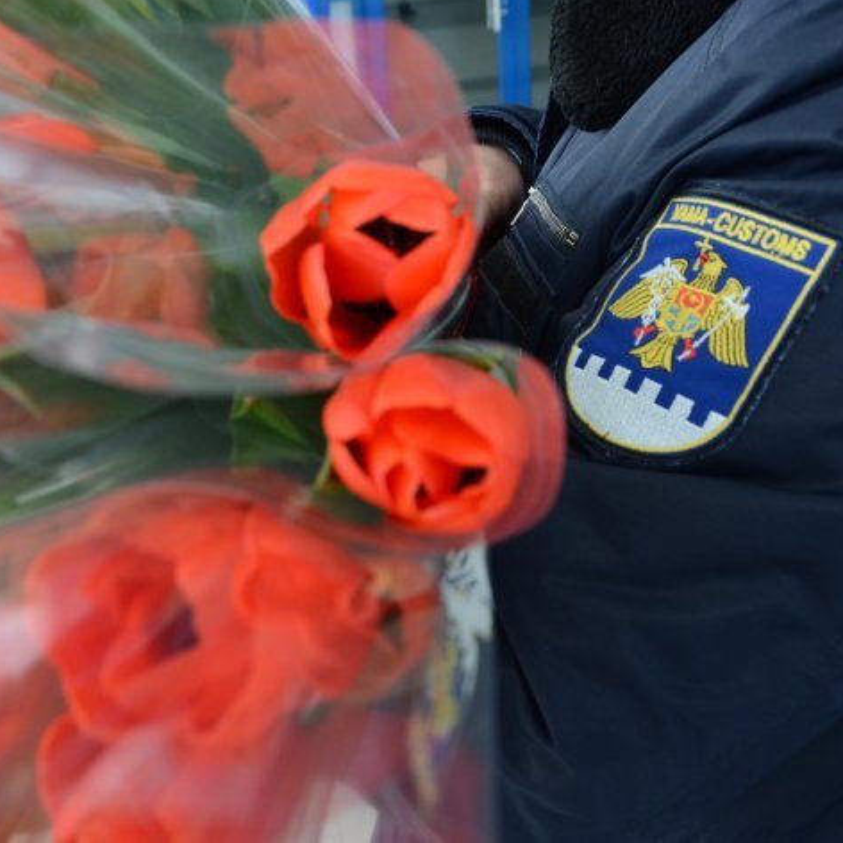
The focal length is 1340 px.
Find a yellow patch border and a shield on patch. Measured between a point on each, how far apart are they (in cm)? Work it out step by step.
Yellow patch border: pixel (726, 242), depth ≈ 42.9 cm
Shield on patch: pixel (690, 325), depth ≈ 42.4 cm
Gap across the image ≈ 3.0 cm
Depth gap = 42.9 − 42.4 = 0.5 cm
Distance = √(gap across the image² + depth gap²) = √(3.0² + 0.5²) = 3.0 cm
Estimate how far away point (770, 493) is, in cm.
41.9
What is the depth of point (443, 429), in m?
0.321
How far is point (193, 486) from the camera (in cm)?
34.6
